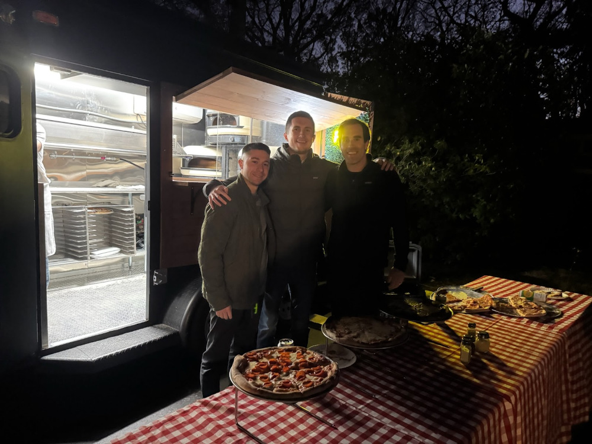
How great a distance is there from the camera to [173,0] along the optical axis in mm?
12516

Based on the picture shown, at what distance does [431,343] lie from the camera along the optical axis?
7.73 ft

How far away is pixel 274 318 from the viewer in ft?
10.8

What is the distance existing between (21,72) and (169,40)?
1316 mm

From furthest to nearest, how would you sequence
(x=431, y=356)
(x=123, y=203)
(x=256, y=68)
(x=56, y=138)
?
(x=123, y=203) > (x=56, y=138) > (x=256, y=68) > (x=431, y=356)

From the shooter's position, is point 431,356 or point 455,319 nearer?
point 431,356

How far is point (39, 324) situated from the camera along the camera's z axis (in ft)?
9.95

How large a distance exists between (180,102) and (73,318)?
8.72ft

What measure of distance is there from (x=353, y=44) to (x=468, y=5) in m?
4.80

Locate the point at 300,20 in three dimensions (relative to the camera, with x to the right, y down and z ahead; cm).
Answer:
(17, -769, 1446)

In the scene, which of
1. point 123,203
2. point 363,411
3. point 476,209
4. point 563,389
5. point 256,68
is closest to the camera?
point 363,411

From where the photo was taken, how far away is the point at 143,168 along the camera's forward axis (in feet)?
20.4

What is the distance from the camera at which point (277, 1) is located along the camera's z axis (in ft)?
46.1

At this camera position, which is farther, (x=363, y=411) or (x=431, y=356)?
(x=431, y=356)

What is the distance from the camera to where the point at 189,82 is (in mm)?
3852

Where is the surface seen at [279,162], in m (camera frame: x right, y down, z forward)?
(-0.14, -0.49, 3.15)

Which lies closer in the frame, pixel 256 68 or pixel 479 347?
pixel 479 347

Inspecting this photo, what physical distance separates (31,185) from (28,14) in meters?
1.24

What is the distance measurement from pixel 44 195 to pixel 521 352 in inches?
173

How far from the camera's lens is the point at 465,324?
2.76 m

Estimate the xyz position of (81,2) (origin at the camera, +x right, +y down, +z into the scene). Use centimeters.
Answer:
(-169, -174, 300)

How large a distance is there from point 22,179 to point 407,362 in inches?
116

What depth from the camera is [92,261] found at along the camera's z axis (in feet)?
18.3
